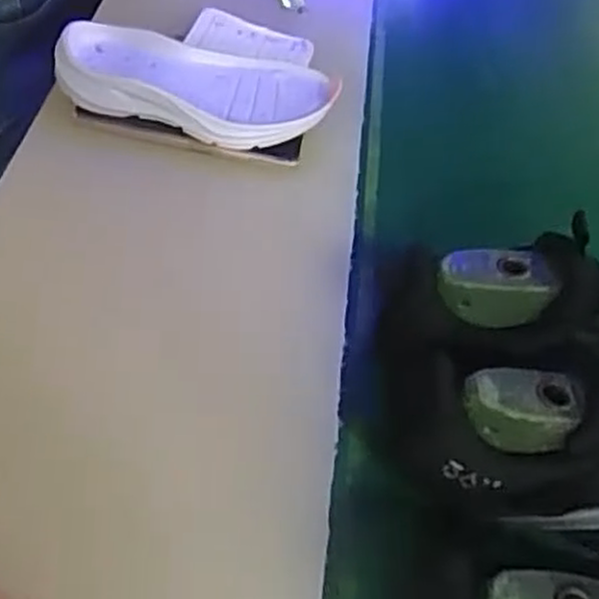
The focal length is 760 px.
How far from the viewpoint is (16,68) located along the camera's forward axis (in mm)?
744

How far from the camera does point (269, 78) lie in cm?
55.0

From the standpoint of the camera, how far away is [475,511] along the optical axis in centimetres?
45.4

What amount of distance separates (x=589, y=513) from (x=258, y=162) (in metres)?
0.28

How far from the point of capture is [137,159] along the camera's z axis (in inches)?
20.36

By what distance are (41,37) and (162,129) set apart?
0.31m

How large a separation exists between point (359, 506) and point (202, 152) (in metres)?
0.24

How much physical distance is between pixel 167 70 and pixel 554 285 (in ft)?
0.97

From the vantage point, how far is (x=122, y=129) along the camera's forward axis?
0.52 m

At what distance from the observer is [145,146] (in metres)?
0.52

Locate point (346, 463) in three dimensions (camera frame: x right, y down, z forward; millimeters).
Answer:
(25, 91, 470)

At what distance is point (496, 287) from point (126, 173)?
0.25 meters

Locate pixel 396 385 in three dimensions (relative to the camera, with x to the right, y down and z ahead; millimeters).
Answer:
(53, 45, 458)

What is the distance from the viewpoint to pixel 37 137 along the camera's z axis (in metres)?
0.51

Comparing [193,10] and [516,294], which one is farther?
[193,10]

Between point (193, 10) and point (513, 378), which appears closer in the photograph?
point (513, 378)

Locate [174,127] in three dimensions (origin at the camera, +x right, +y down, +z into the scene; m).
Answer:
(-0.088, -0.121, 0.515)

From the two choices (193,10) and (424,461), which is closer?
(424,461)

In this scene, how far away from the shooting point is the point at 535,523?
450mm

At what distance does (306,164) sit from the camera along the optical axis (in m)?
0.52

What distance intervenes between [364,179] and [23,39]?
407 millimetres
